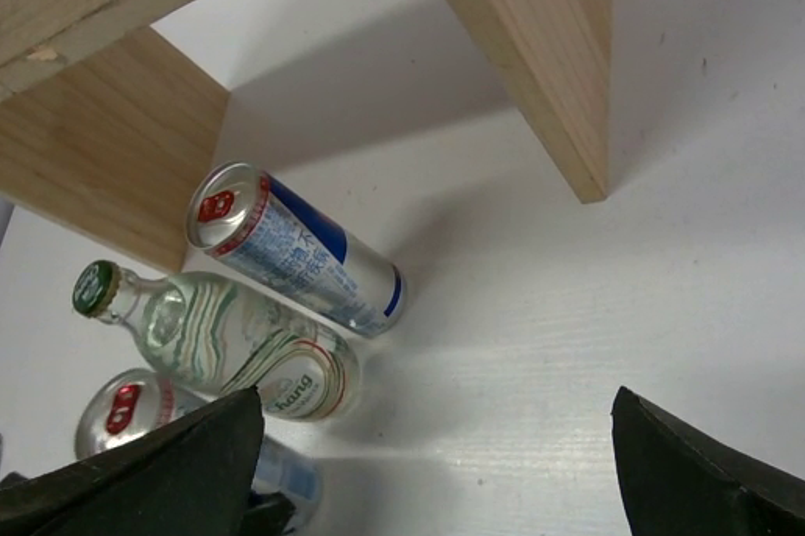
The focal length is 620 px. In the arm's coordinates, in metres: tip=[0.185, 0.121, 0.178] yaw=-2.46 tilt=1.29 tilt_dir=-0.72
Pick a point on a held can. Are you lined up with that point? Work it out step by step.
Held can: at (128, 410)
Going straight down, the gripper lands at: (632, 488)
Offset right in the picture ≈ -0.191 m
Offset up in the picture ≈ 0.031 m
Picture right, in the arm's axes = (cos(yaw), sin(yaw)) = (cos(-2.46), sin(-2.46)) = (-0.777, -0.630)
Picture up, in the arm's axes = (-sin(yaw), cos(yaw)) = (0.630, -0.777)
Move = offset right × picture right + offset up × picture up = -0.191 × (-0.777, -0.630) + 0.031 × (0.630, -0.777) = (0.168, 0.096) m
Target = tip + move = (0.185, 0.121) + (0.168, 0.096) = (0.353, 0.217) m
Length of the move = √(0.168² + 0.096²) = 0.193 m
Lined up (within 0.02 m)? 0.193 ≥ 0.02, so no
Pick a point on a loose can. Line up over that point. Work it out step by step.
Loose can: at (295, 248)
Going straight down, the gripper lands at: (632, 488)
Offset right in the picture ≈ -0.137 m
Offset up in the picture ≈ 0.120 m
Picture right, in the arm's axes = (cos(yaw), sin(yaw)) = (cos(-2.46), sin(-2.46)) = (-0.777, -0.630)
Picture up, in the arm's axes = (-sin(yaw), cos(yaw)) = (0.630, -0.777)
Move = offset right × picture right + offset up × picture up = -0.137 × (-0.777, -0.630) + 0.120 × (0.630, -0.777) = (0.182, -0.007) m
Target = tip + move = (0.185, 0.121) + (0.182, -0.007) = (0.367, 0.114) m
Length of the move = √(0.182² + (-0.007)²) = 0.182 m
Lined up to begin with (within 0.02 m)? 0.182 ≥ 0.02, so no
